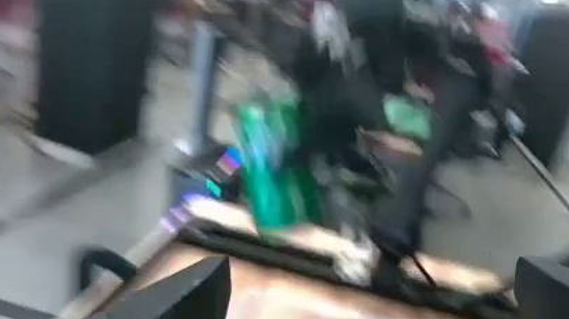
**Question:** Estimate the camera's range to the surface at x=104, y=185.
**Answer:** Roughly 289.2 cm.

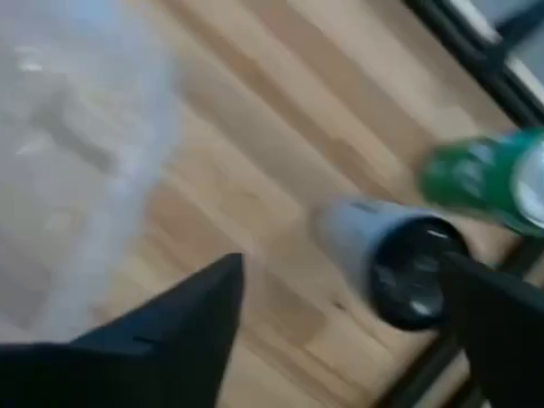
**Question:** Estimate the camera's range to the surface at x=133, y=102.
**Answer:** Roughly 30.3 cm.

